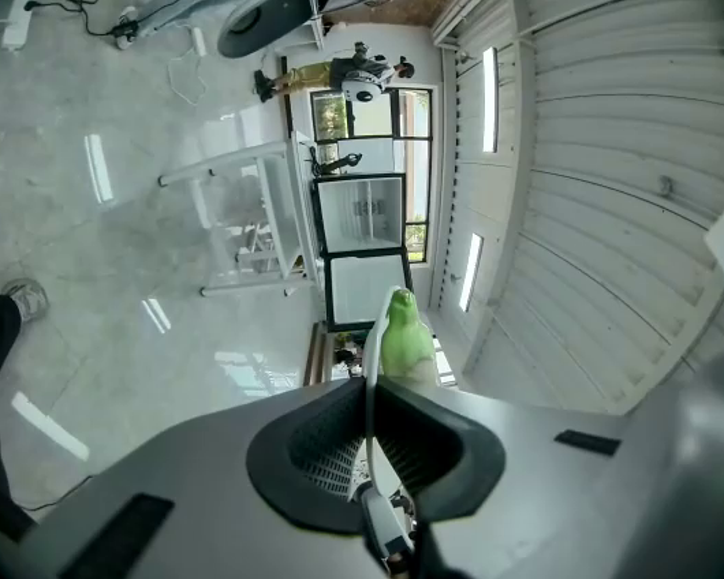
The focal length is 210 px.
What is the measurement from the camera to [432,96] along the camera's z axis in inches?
107.70

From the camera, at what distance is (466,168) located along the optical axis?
2.92m

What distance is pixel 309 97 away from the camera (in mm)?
2594

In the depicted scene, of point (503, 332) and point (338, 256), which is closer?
point (338, 256)

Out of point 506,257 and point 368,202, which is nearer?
point 368,202

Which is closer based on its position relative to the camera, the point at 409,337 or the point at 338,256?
the point at 409,337

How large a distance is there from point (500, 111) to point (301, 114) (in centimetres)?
303.1

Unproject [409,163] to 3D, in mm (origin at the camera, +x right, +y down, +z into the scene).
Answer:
(907, -2426, 3497)

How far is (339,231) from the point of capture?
4.235 feet

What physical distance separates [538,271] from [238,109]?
3471 millimetres

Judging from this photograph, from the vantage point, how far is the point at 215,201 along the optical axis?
123.4 cm

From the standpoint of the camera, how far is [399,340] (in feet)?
0.39

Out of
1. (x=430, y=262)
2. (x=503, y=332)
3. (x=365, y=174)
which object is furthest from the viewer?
(x=430, y=262)

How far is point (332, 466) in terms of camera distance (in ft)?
0.25

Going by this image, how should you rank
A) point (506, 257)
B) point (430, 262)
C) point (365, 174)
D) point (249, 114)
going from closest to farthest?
1. point (365, 174)
2. point (249, 114)
3. point (506, 257)
4. point (430, 262)

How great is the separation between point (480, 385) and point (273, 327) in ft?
11.46

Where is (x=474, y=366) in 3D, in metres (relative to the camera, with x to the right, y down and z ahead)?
(2.063, 1.449, 3.431)

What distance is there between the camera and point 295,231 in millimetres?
1368

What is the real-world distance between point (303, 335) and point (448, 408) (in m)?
3.42

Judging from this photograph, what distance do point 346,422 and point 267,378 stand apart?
219.6 centimetres

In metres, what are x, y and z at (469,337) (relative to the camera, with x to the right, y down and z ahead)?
(1.971, 0.916, 3.527)

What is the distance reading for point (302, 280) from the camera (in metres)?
1.12

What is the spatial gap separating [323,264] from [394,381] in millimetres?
1068
